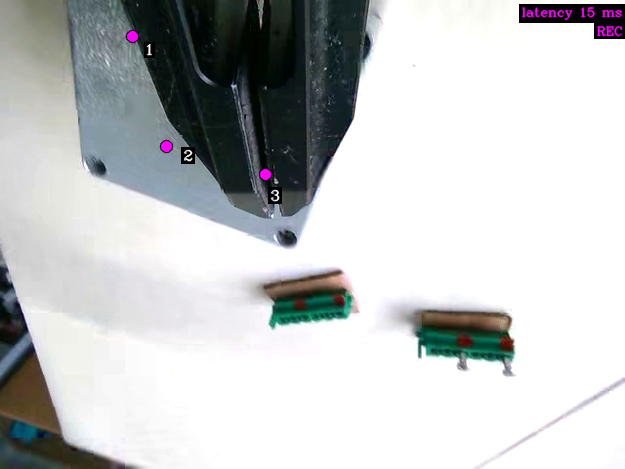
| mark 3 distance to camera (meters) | 0.081 |
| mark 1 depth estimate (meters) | 0.093 |
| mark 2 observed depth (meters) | 0.112 |
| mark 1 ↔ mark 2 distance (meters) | 0.029 |
